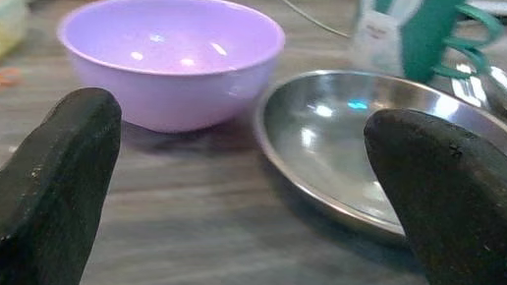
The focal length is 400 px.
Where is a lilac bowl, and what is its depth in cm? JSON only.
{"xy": [169, 51], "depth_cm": 31.1}
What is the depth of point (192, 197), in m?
0.215
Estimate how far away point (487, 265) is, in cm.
6.3
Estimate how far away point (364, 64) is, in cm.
32.4
